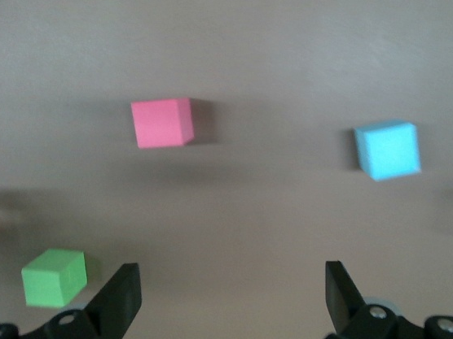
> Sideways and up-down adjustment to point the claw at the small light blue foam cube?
The in-plane displacement between the gripper axis and the small light blue foam cube amounts to 176mm to the right and 43mm up.
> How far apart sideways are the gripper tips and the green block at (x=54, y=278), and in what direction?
Compared with the fingertips, the green block at (x=54, y=278) sits off to the side by 281mm to the left.
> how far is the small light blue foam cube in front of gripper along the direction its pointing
Along the tool axis, the small light blue foam cube sits beyond the tool tip by 227mm.
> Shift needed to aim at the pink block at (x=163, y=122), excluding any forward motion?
You point straight at the pink block at (x=163, y=122) after moving 101mm to the left and 69mm up.
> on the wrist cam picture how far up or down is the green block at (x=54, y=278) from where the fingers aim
In tool coordinates, the vertical delta from the gripper's pointing axis to the green block at (x=54, y=278) is 160mm down.
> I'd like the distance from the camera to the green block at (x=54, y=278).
The distance between the camera and the green block at (x=54, y=278) comes out to 458mm.
